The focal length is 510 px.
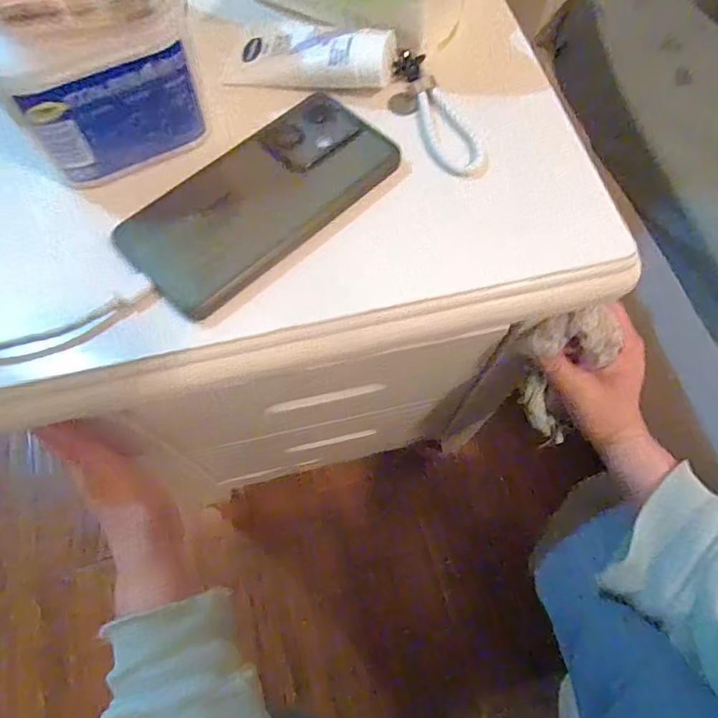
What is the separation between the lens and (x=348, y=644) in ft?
2.264

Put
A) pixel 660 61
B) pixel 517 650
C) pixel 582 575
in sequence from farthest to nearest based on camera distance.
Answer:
pixel 517 650, pixel 660 61, pixel 582 575

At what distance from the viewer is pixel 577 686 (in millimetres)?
427

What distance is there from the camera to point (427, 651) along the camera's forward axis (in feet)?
2.238

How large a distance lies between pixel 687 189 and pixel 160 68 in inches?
16.48

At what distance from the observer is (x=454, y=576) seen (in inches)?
28.21

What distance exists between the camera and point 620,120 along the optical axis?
1.573 ft

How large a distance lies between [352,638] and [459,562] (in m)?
0.180

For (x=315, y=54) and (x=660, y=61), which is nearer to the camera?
(x=315, y=54)

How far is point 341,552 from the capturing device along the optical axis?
2.410 feet

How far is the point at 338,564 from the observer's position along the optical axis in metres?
0.730

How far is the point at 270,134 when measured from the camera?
1.048ft

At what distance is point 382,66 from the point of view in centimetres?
31.7

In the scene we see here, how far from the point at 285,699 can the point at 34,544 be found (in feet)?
1.440

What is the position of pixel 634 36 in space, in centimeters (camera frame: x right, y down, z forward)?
(26.6, -31.1, 49.2)

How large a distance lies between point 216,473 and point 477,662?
0.435 meters

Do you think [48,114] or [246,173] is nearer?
[48,114]

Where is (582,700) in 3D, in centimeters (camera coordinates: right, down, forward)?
(18.5, 28.3, 42.2)

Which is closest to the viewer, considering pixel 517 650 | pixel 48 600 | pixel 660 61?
pixel 660 61

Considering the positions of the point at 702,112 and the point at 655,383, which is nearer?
the point at 702,112

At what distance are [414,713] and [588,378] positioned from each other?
520 mm

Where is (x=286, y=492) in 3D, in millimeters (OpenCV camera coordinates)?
(-106, 197, 752)

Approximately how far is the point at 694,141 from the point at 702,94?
58mm
